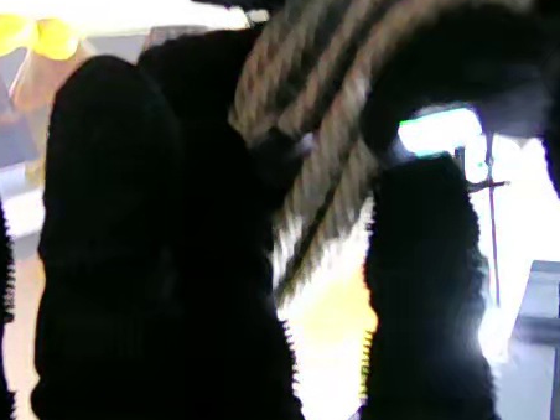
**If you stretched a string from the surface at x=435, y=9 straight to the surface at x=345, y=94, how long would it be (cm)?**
2.0cm

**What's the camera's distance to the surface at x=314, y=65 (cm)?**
12.1cm

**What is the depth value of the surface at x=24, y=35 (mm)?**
468mm

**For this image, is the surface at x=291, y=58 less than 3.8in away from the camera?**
no

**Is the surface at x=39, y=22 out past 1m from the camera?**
no

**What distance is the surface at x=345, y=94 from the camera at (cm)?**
12.0cm

